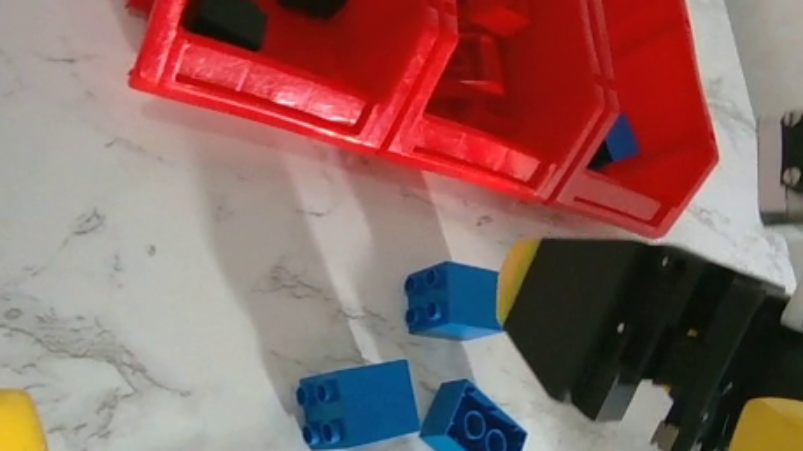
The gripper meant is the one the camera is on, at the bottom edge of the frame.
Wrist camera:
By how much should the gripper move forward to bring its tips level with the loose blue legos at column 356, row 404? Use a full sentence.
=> Along where the gripper points, the separation between its tips and the loose blue legos at column 356, row 404 is 140mm.
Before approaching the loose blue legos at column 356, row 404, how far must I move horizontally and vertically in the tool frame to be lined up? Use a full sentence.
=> Aligning the claw with the loose blue legos at column 356, row 404 in the end effector's frame takes 13mm to the left and 134mm down.
